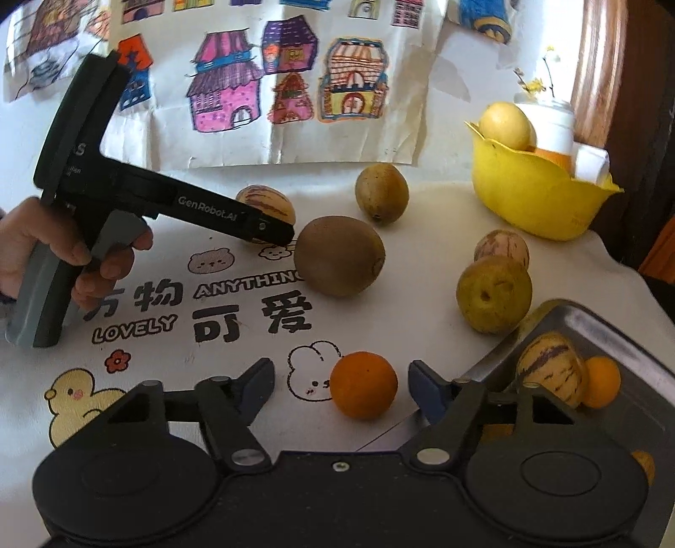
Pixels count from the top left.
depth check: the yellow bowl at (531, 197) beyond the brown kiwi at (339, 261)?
Yes
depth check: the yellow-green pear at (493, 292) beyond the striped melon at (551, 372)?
Yes
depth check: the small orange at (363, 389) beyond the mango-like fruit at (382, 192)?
No
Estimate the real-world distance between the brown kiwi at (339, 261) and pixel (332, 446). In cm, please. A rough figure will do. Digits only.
11
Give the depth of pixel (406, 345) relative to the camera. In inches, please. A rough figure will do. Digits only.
7
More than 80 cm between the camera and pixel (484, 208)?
No
